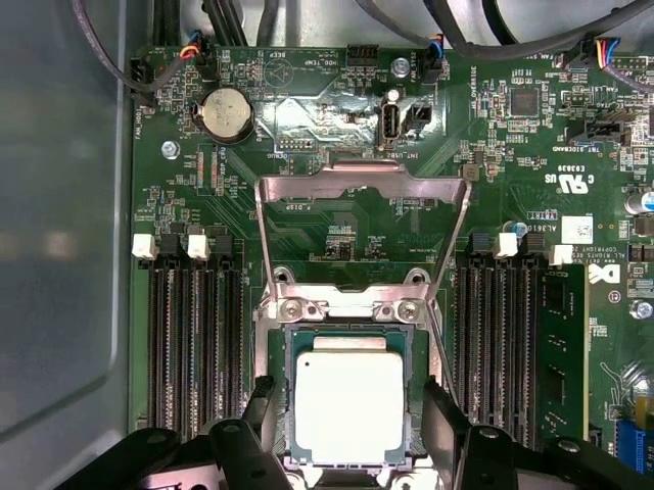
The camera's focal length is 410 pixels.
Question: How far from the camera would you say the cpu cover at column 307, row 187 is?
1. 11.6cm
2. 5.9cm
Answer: 1

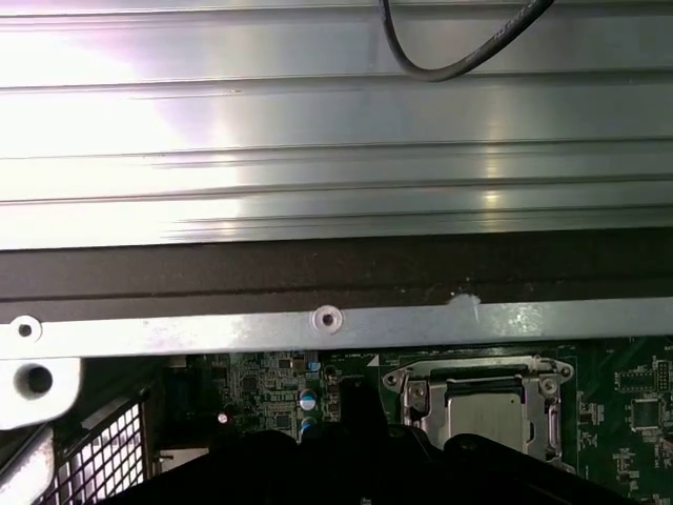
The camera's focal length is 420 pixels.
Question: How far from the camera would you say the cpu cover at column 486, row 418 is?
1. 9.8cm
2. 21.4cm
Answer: 2

